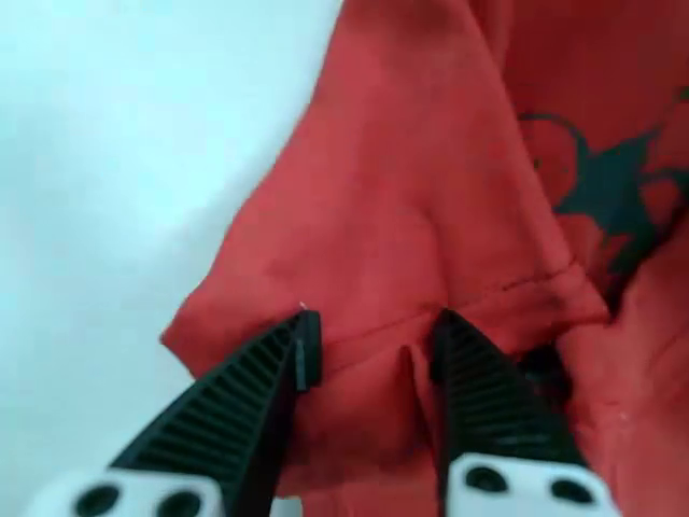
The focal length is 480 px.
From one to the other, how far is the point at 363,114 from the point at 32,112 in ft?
0.323

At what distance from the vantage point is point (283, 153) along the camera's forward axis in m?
0.132

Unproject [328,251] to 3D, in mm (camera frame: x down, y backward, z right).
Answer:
(-2, -136, -4)

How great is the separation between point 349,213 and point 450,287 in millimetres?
35

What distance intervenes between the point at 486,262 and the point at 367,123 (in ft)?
0.162

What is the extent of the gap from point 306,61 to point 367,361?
3.32 inches

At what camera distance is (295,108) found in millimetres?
136

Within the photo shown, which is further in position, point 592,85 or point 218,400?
point 592,85

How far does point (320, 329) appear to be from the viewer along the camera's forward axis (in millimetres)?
130

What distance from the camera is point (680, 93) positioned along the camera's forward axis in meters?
0.119

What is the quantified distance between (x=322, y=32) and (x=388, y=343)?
0.284 feet

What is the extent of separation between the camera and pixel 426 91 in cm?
12.6

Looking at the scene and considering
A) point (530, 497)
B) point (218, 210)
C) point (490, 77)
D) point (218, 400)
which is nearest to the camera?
point (530, 497)

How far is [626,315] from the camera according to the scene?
5.26 inches

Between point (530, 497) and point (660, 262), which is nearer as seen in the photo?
point (530, 497)

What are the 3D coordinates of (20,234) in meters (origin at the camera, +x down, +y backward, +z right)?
(-0.008, -0.154, -0.102)

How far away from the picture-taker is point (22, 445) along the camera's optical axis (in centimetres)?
17.5

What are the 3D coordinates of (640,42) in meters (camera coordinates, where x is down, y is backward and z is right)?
(-0.052, -0.117, 0.071)

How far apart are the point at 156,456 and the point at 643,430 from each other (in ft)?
0.420

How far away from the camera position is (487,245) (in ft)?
0.433

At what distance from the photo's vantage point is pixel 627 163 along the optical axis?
0.127 meters

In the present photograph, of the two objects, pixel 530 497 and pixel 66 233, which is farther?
pixel 66 233

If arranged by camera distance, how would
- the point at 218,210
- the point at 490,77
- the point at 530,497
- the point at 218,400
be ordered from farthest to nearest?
1. the point at 218,210
2. the point at 490,77
3. the point at 218,400
4. the point at 530,497
